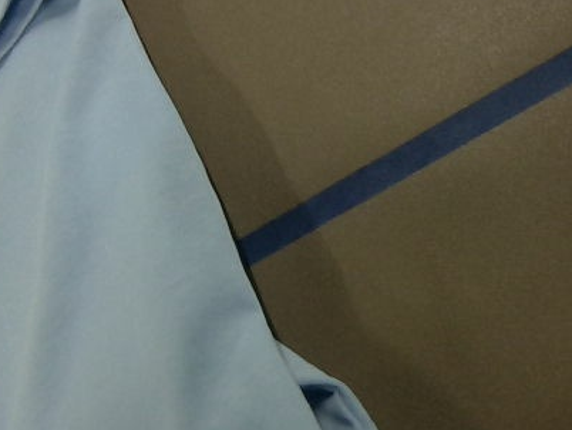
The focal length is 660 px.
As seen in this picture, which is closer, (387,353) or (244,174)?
(387,353)

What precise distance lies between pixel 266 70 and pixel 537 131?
0.092 metres

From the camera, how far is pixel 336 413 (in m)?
0.184

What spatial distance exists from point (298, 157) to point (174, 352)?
0.071 m

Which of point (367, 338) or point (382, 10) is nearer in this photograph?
point (367, 338)

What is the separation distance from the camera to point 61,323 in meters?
0.226

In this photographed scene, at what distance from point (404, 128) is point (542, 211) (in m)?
0.048

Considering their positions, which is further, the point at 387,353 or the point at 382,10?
the point at 382,10

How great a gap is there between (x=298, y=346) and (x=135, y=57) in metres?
0.119

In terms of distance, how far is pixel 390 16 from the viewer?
8.29 inches

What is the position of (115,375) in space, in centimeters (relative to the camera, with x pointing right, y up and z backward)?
(-5.3, -5.0, -21.2)

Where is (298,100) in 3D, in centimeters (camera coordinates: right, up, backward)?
(0.4, 3.8, -21.6)

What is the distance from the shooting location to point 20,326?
0.235 m

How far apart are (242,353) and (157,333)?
29 millimetres

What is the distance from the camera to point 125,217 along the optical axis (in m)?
0.224

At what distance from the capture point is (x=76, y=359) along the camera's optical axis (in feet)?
0.724

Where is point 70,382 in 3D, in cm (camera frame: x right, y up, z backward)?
(-7.0, -5.4, -22.0)

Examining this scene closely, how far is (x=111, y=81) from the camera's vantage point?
0.241 metres

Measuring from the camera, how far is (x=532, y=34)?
7.46 inches

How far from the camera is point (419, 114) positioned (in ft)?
0.650
